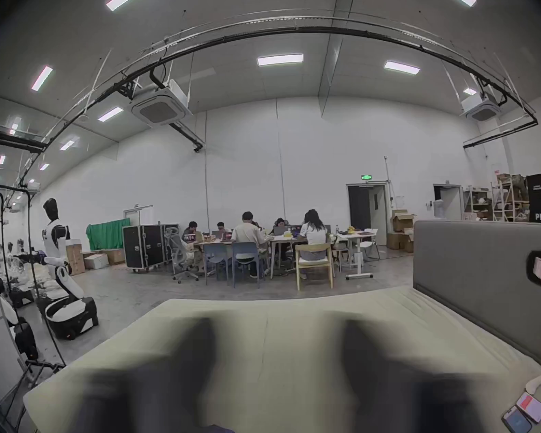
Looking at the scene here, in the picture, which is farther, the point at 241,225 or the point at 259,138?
the point at 259,138

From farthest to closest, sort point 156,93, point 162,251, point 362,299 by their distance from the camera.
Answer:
point 162,251, point 156,93, point 362,299

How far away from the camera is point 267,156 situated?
621.1cm

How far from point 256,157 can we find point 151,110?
3.83 meters

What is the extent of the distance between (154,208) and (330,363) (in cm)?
766.4

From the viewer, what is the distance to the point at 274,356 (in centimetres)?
68.5

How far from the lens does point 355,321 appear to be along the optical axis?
2.883 feet

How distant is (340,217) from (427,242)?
5.06m

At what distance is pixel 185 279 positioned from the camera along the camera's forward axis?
3.82 meters

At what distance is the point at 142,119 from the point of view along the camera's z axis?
298.5 cm

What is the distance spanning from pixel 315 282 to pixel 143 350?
289.0 cm

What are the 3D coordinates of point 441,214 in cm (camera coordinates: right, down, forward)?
(419.2, -12.7, 355.3)

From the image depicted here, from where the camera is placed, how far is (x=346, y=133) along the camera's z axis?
597.8 cm

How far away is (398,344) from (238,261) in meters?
2.87

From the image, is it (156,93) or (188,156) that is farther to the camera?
(188,156)

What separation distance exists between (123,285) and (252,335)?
4.11 m

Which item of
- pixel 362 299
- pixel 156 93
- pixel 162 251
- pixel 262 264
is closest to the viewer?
pixel 362 299

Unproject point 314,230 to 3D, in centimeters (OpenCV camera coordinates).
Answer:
(67.6, 21.8, 293.3)

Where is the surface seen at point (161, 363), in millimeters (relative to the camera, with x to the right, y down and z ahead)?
(-493, 633, 602)

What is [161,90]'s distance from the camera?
246.7 cm

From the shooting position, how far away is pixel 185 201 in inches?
254.51

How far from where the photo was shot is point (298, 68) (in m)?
4.65
